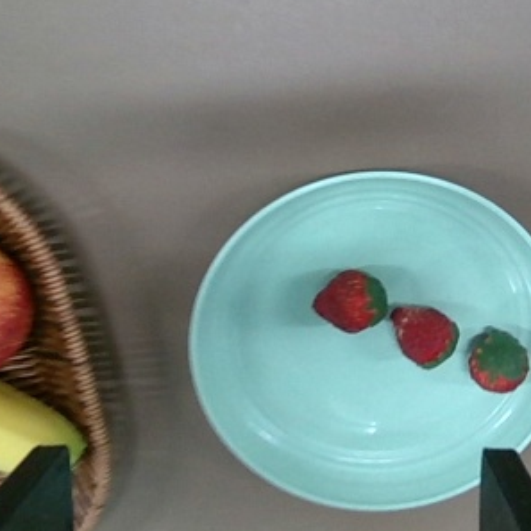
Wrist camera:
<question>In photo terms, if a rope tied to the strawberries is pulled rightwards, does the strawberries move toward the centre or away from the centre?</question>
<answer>away from the centre</answer>
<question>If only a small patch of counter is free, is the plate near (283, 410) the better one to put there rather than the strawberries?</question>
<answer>no</answer>
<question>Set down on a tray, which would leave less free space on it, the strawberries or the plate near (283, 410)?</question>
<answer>the plate</answer>
